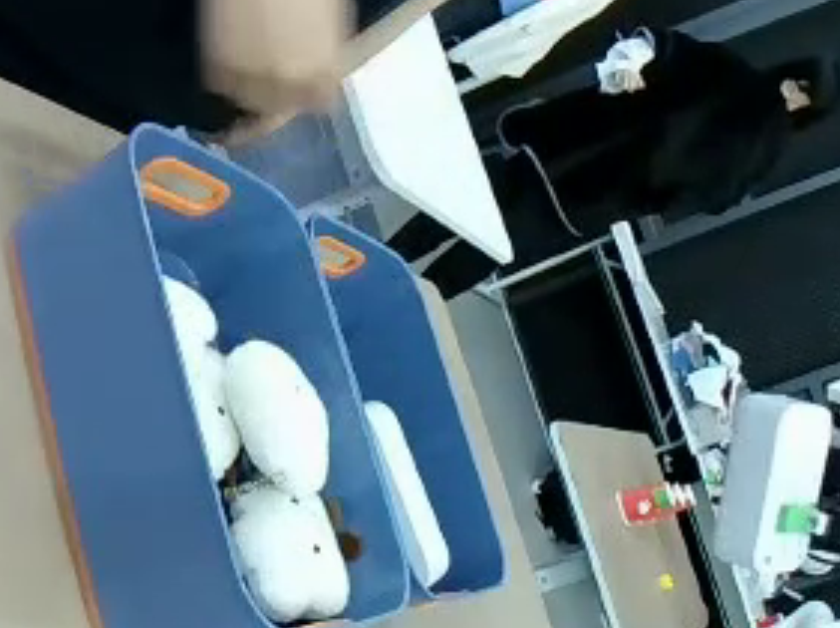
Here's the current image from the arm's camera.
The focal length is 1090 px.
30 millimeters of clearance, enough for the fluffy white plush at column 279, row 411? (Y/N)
N
